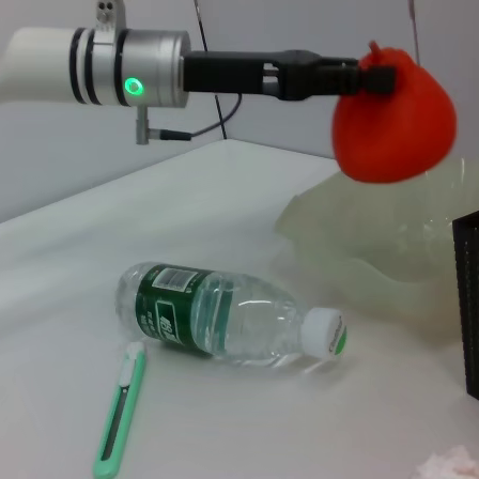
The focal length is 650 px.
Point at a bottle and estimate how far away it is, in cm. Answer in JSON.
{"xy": [234, 318], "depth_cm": 44.2}
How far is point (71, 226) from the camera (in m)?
0.842
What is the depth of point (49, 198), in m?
0.970
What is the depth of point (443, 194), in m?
0.573
